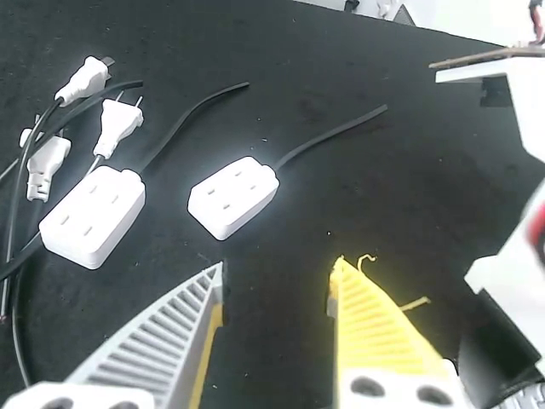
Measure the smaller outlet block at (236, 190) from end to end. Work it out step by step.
Physical size ≈ 5.4 cm
Endpoints: (198, 221), (268, 166)
Size in the image = sqrt((268 - 198)^2 + (221 - 166)^2) = 89 px
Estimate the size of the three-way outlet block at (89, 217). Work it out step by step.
Physical size ≈ 5.6 cm
Endpoints: (61, 256), (126, 169)
Size in the image = sqrt((126 - 61)^2 + (256 - 169)^2) = 109 px
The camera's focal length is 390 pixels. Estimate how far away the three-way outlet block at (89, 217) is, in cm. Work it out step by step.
Depth = focal length * physical size / size in the image = 390 * 5.6 / 109 = 20.0 cm
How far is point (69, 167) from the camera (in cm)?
21.9
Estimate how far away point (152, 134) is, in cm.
25.0
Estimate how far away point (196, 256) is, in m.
0.210
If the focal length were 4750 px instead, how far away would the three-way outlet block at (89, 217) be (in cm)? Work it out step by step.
Depth = focal length * physical size / size in the image = 4750 * 5.6 / 109 = 244.0 cm
